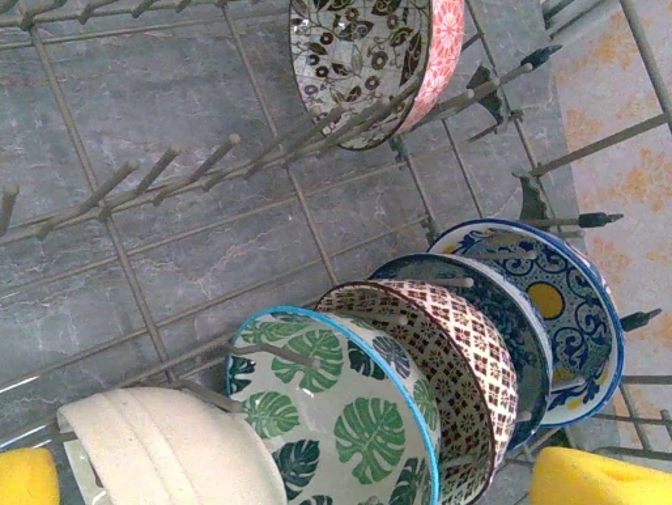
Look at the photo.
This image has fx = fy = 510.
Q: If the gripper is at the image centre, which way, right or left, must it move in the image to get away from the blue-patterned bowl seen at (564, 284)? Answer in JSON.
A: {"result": "left"}
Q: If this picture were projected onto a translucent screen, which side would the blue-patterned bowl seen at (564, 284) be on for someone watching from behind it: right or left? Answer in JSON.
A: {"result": "left"}
